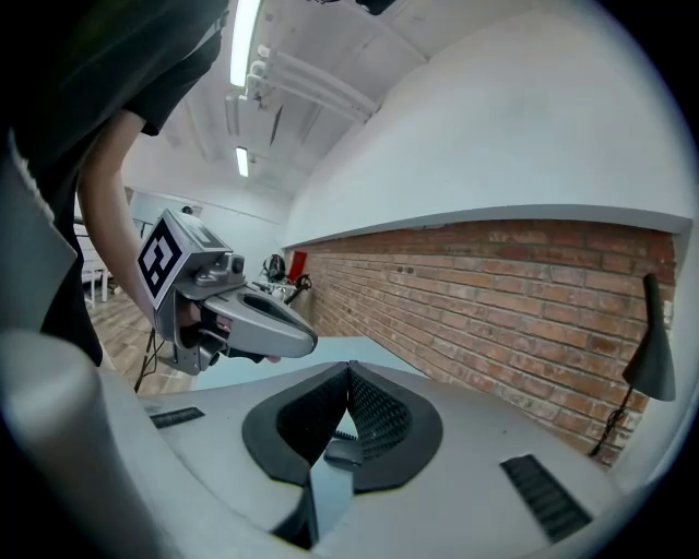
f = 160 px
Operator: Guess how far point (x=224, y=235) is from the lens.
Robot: 358 centimetres
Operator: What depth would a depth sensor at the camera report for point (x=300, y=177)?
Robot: 337 centimetres
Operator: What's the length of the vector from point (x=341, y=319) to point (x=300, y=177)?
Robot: 353 centimetres
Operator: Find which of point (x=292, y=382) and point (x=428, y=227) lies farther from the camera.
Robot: point (x=428, y=227)
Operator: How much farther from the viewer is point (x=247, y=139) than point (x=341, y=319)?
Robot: 88 centimetres
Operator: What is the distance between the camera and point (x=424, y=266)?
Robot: 75 centimetres
